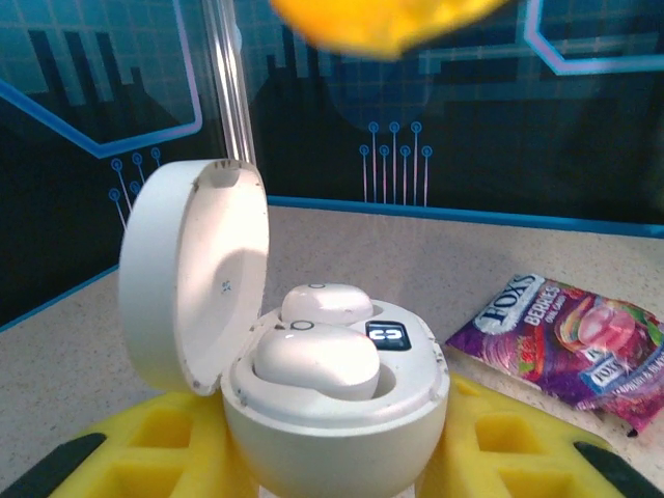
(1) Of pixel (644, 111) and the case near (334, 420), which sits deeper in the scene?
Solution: pixel (644, 111)
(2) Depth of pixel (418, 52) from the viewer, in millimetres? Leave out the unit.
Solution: 611
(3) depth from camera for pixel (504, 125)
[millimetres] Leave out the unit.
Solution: 603
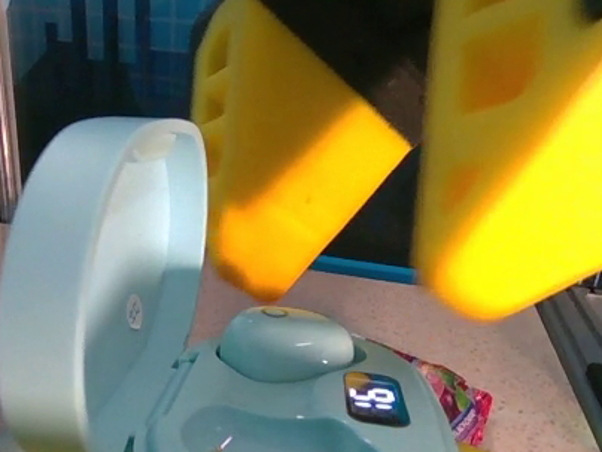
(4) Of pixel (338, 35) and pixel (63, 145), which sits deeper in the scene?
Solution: pixel (338, 35)
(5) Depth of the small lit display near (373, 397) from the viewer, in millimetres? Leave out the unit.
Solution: 79
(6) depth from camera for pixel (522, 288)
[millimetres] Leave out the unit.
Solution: 72
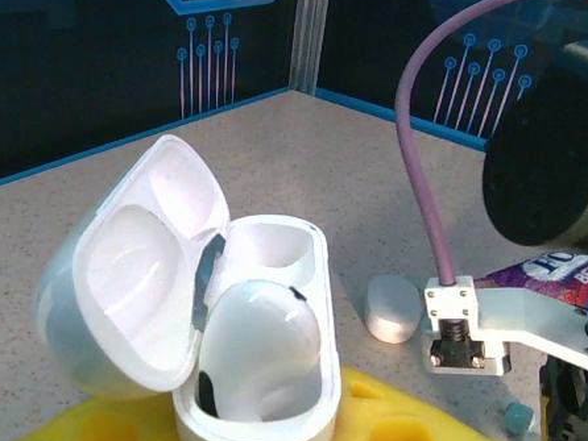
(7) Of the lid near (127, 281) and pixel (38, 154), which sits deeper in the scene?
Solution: pixel (38, 154)
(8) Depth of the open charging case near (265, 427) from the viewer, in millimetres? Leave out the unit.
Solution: 58
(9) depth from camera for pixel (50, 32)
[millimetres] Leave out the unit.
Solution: 546
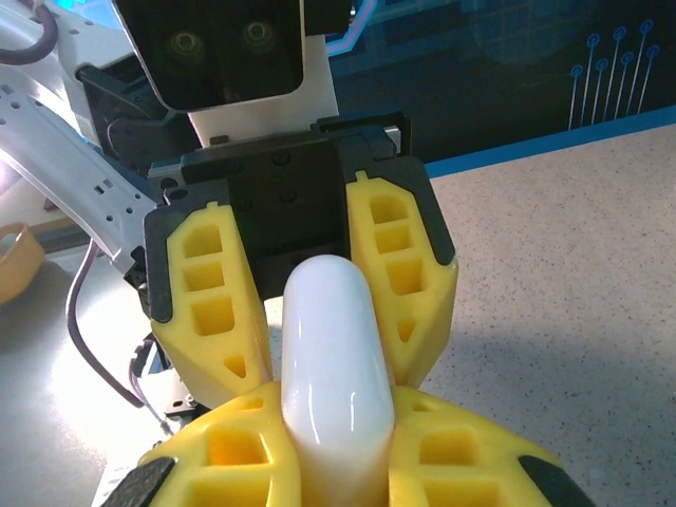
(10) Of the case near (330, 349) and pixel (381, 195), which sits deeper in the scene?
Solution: pixel (381, 195)
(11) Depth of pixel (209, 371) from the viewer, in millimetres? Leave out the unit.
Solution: 99
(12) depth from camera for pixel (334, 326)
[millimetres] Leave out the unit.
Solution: 83
